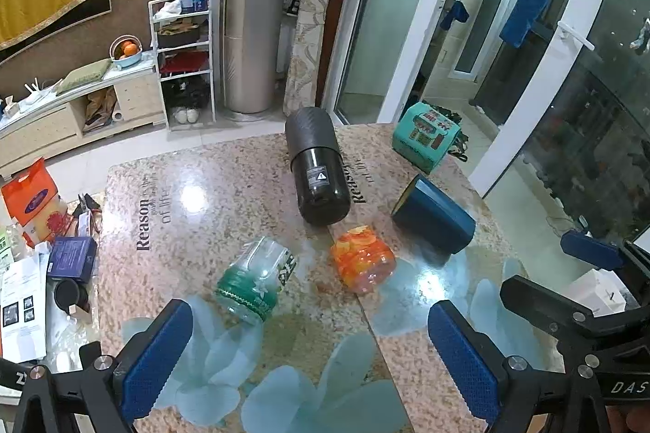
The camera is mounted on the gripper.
Okay, so there's the blue box at (81, 246). Is the black flask closer to the camera than that, or farther?
closer
Which side of the image would the teal box at (424, 135) move toward on its way to the black flask, the left or the right?
left
In this wrist-camera shot, is the teal box at (424, 135) to the right or the left of the blue box at (81, 246)?
right
To end up at the blue box at (81, 246), does the teal box at (424, 135) have to move farther from the camera or closer to it?
farther
